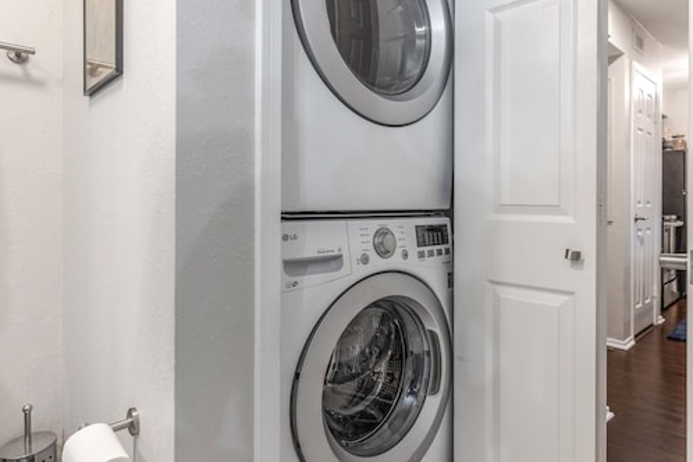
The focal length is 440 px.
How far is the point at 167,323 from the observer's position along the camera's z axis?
76 cm

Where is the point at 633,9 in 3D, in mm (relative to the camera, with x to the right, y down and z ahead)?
(2068, -1597, 3101)

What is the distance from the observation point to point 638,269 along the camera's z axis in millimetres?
3310

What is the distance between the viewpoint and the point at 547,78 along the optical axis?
1064 mm

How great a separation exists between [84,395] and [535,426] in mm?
1193

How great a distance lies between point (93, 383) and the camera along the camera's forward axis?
3.75 ft

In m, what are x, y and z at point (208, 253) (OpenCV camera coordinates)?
(-0.24, 0.04, 0.77)

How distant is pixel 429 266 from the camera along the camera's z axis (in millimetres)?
1202

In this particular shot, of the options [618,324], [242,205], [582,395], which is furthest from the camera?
[618,324]

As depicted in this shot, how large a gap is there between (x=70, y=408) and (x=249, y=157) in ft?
3.59

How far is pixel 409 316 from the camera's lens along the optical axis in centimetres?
122

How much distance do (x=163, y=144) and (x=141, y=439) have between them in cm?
55

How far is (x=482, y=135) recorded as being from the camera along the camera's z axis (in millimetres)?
1191

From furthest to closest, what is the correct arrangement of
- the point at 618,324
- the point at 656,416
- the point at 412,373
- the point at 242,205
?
the point at 618,324 → the point at 656,416 → the point at 412,373 → the point at 242,205

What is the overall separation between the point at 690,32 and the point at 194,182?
2.81 ft

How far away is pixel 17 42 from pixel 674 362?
3.81 m

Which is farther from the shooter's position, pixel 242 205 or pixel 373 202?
pixel 373 202

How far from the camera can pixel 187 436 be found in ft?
2.47

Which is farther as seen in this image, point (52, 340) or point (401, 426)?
point (52, 340)

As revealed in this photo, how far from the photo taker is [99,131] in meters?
1.09

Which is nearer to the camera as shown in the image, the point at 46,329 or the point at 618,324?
the point at 46,329

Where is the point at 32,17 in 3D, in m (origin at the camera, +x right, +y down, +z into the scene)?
(-0.94, -0.64, 1.37)

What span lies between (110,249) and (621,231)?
3318mm
